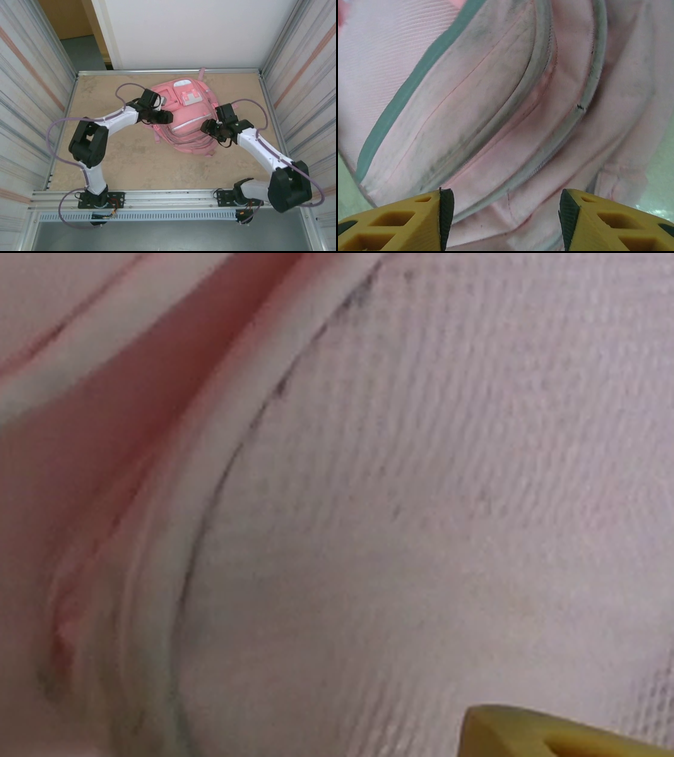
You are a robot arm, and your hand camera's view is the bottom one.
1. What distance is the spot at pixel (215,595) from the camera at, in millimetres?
91 mm
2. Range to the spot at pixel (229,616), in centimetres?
9.2 cm
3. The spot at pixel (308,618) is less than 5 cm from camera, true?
no
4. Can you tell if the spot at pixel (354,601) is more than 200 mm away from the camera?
no
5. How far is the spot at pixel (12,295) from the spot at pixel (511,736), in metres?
0.060 m
